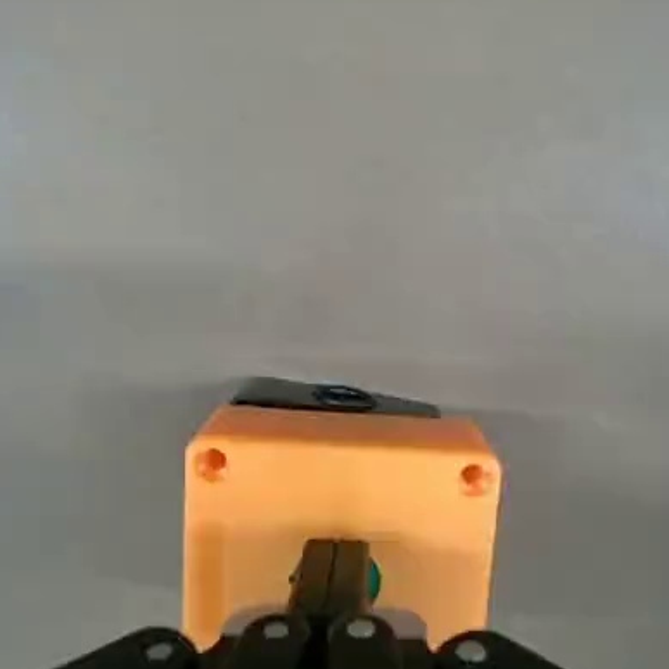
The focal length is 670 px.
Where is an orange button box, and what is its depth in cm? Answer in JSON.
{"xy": [235, 507], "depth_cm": 16.1}
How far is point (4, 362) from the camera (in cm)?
23.6
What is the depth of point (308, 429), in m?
0.171
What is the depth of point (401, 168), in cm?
22.8
